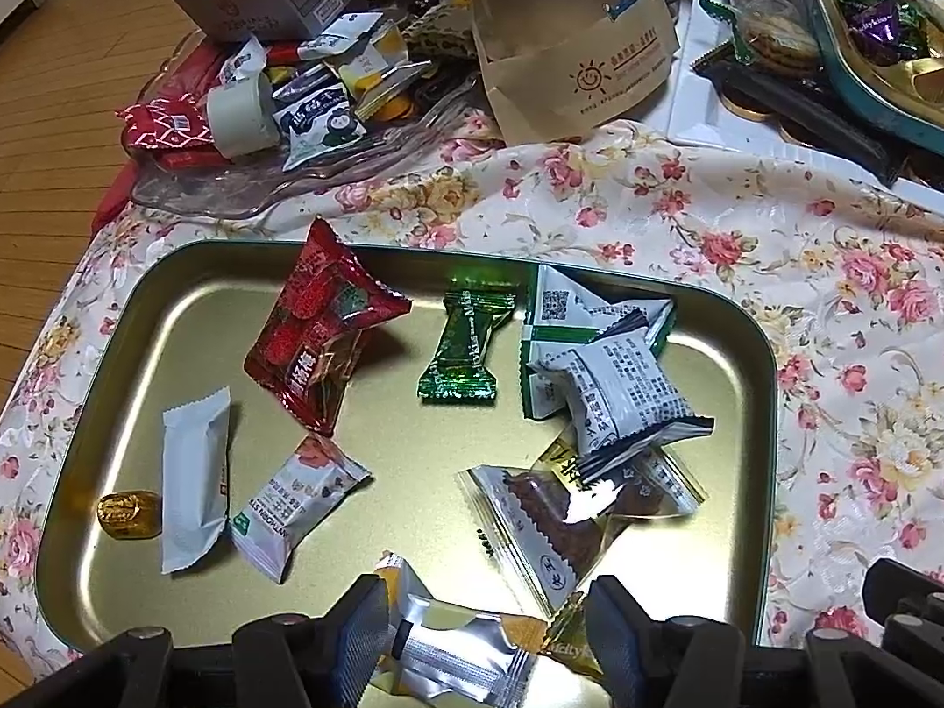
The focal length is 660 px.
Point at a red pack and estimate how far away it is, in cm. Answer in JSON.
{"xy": [305, 354], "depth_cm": 26.3}
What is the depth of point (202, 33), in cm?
39.0
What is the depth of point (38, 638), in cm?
26.1
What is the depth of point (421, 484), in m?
0.27
